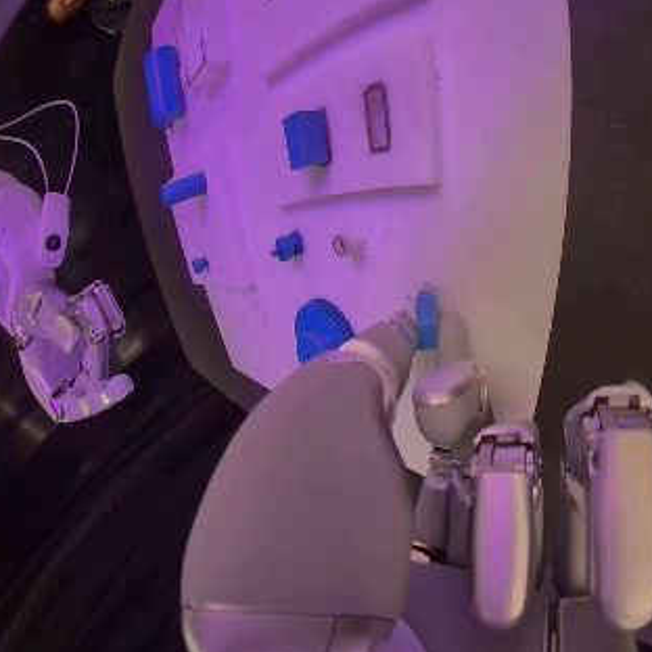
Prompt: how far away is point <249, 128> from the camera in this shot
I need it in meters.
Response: 0.196m

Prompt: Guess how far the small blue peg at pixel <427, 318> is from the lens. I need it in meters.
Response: 0.133m

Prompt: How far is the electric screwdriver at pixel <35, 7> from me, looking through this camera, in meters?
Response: I'd need a view that shows the electric screwdriver, and this one doesn't.

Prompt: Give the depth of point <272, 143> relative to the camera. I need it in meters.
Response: 0.182m

